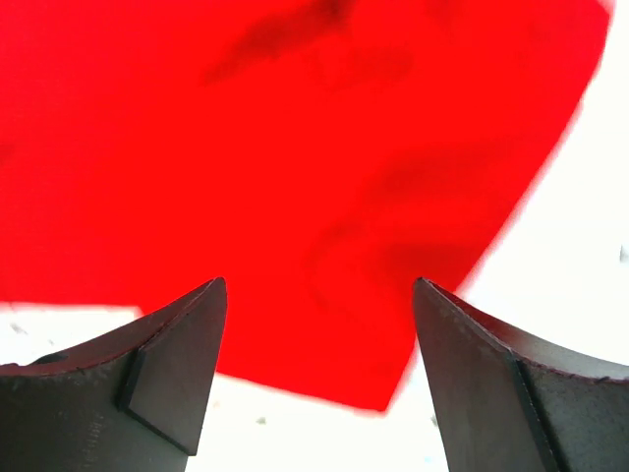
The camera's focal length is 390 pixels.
(1) how far between pixel (364, 75) and pixel (277, 300)
(A) 14.1 centimeters (B) 9.8 centimeters
Solution: (A) 14.1 centimeters
(2) 61 centimeters: is pixel (153, 245) farther than that from the camera?
(A) No (B) Yes
Solution: (A) No
(3) Pixel (438, 160) and pixel (565, 75): distance?
(A) 6.5 centimeters (B) 3.6 centimeters
Solution: (A) 6.5 centimeters
